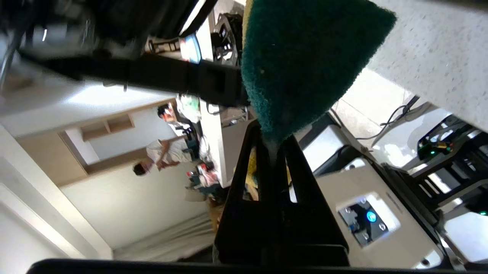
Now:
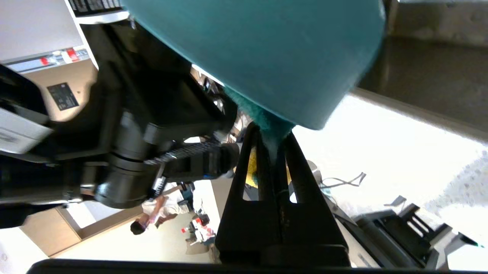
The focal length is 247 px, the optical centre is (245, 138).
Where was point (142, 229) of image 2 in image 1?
[144, 171]
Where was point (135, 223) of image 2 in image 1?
[138, 165]
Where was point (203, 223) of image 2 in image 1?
[208, 170]
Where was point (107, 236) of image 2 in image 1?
[112, 175]
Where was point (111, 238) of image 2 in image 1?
[115, 177]
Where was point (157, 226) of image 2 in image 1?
[159, 170]
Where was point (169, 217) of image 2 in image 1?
[172, 164]
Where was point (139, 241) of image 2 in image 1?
[141, 183]
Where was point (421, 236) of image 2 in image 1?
[431, 197]
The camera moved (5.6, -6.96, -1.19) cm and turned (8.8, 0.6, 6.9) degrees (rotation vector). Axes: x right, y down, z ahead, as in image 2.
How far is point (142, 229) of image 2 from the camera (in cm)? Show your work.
Same point in image 1: (144, 171)
Lens distortion: small
With the camera's turn undone = (144, 171) rotated by (-8.8, -0.6, -6.9) degrees = (144, 224)
Shift in y = 224 - 229 = -5 px, too small to triangulate
Depth by eye ≈ 316.4 cm
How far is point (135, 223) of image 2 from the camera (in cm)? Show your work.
Same point in image 1: (138, 165)
Lens distortion: small
With the camera's turn undone = (138, 165) rotated by (-8.8, -0.6, -6.9) degrees = (138, 218)
Shift in y = 218 - 223 = -5 px, too small to triangulate
Depth by eye ≈ 317.4 cm
